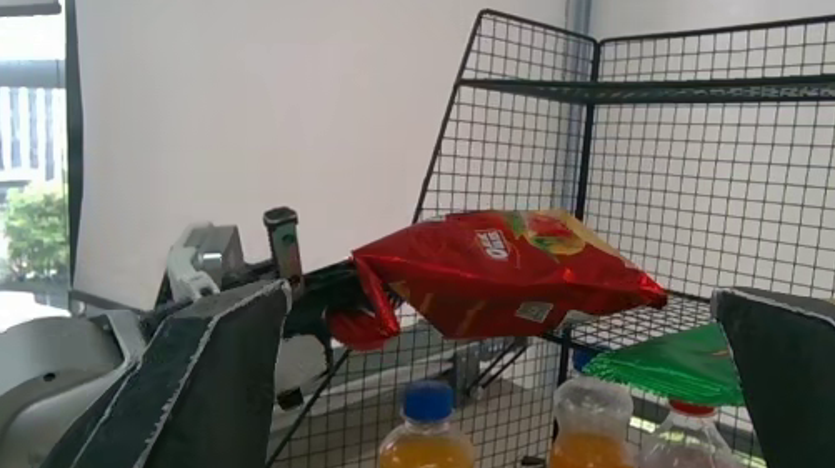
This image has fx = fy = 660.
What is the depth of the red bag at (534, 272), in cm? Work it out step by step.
Physical size ~ 13.2 cm
Endpoints: (380, 279), (638, 268)
Apparent size = sqrt((638 - 380)**2 + (279 - 268)**2) = 258 px
Distance = focal length * physical size / apparent size = 660 * 13.2 / 258 = 33.8 cm
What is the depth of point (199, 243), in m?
0.301
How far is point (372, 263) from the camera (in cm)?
30.9
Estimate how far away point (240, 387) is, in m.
0.081
